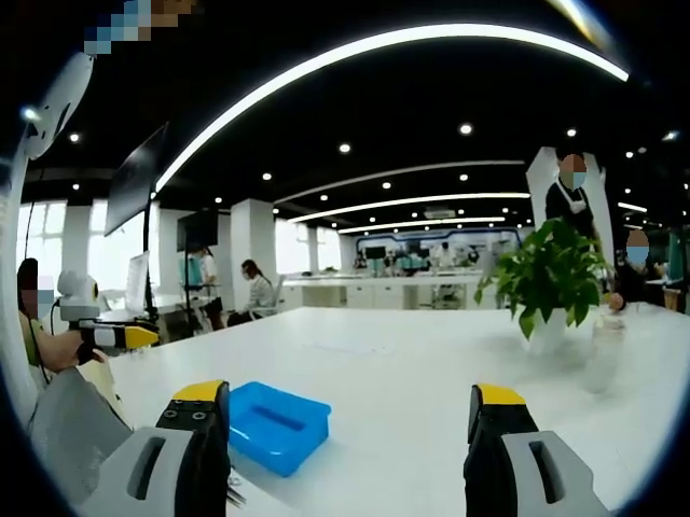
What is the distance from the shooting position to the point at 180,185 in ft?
9.595

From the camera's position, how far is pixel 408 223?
496.0 centimetres

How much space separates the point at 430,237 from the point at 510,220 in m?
2.104

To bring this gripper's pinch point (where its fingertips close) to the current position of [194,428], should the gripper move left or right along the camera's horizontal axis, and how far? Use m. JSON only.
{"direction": "left", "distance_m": 0.081}

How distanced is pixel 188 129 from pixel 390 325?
9.347 feet

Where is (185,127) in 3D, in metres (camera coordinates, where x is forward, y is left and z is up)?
(1.650, 1.825, 1.684)

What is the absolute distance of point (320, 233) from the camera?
5017mm

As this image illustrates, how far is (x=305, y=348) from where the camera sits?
678 mm

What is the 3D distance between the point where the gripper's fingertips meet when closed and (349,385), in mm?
356

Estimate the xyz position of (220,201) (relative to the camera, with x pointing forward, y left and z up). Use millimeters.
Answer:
(3960, 2611, 1534)

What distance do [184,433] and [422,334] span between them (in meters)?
0.764

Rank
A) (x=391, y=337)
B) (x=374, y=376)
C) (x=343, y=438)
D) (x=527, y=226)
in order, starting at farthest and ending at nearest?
(x=527, y=226) → (x=391, y=337) → (x=374, y=376) → (x=343, y=438)

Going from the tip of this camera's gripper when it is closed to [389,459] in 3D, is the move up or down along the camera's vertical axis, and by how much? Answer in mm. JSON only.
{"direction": "down", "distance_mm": 173}

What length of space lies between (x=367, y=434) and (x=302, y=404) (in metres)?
0.107

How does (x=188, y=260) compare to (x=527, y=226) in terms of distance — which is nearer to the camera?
(x=188, y=260)

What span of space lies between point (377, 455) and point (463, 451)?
11.5 cm

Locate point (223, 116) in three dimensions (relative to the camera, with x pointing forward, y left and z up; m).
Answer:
(1.417, 1.099, 1.418)

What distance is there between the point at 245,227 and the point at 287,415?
423.7 centimetres

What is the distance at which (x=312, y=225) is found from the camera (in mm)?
5040

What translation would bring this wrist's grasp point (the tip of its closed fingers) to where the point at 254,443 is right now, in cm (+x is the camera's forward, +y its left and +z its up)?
(7.2, 11.3, -13.4)

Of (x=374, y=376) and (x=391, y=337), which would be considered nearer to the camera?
(x=374, y=376)

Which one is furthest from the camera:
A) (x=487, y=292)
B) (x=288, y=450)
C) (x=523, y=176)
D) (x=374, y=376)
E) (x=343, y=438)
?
(x=523, y=176)

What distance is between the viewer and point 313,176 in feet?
12.134

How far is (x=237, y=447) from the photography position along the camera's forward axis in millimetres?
225

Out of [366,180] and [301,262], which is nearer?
[366,180]

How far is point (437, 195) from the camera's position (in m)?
4.342

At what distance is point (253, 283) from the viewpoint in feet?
7.836
